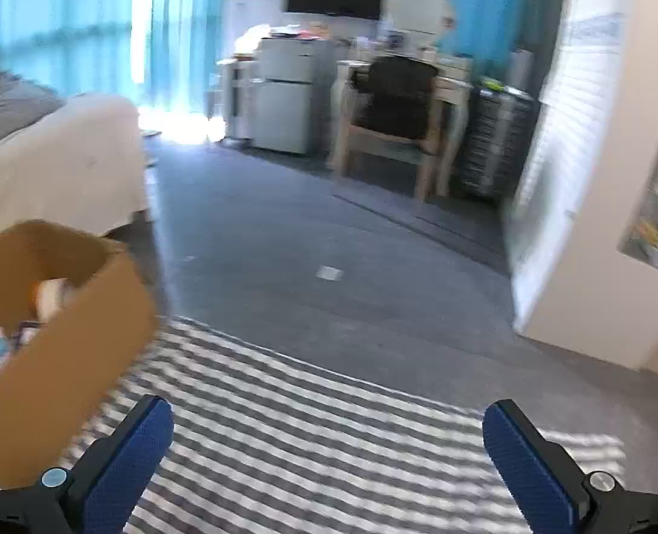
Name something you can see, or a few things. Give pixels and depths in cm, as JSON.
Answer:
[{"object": "striped cloth", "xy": [330, 491], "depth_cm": 28.0}, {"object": "box", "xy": [45, 370], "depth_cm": 25.5}]

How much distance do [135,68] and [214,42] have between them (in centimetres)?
90.0

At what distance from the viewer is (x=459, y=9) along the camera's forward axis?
6.094 feet

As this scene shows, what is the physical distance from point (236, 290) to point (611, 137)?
129.7 cm

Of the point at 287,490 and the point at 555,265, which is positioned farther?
the point at 555,265

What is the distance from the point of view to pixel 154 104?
306.4 cm

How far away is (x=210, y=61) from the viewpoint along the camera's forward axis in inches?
106.23

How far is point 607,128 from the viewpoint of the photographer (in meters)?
0.77

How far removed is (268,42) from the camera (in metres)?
2.09

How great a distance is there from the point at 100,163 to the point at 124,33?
2356mm

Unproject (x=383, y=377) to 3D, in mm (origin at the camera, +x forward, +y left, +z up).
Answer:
(1027, -156, -314)

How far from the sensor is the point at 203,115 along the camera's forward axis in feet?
9.74

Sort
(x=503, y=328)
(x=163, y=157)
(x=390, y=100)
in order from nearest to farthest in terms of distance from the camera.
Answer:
(x=503, y=328) → (x=390, y=100) → (x=163, y=157)

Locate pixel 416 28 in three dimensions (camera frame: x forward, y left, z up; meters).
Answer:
(2.000, -0.552, 1.531)

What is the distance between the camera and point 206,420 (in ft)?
1.07

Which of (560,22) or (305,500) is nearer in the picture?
(305,500)

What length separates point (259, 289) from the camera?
1.30m

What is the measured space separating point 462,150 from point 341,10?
4.137 ft
